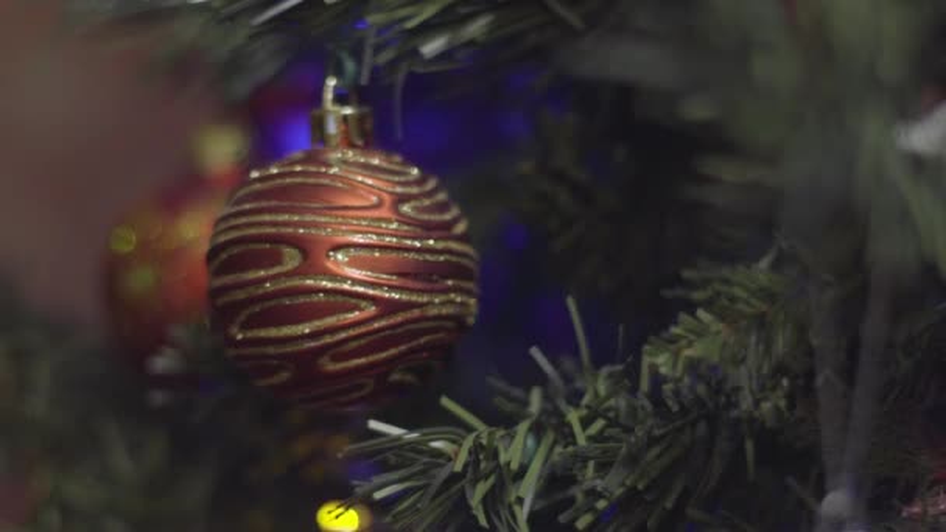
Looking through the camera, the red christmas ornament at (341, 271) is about 0.32 metres away.
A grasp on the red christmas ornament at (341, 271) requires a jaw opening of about 0.06 metres.
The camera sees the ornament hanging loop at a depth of 0.35 metres.
